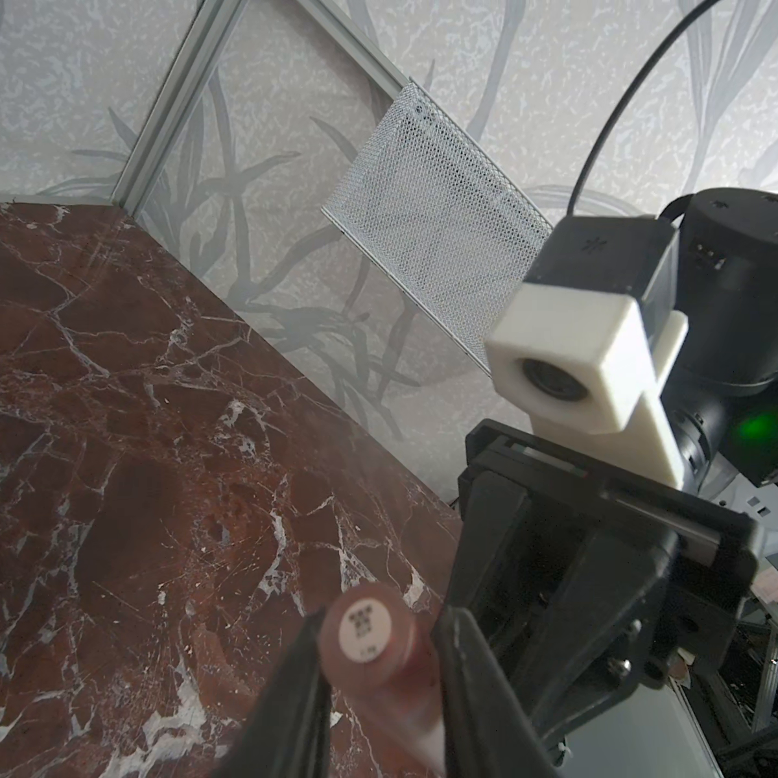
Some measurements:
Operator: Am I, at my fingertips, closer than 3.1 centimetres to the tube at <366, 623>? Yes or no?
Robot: yes
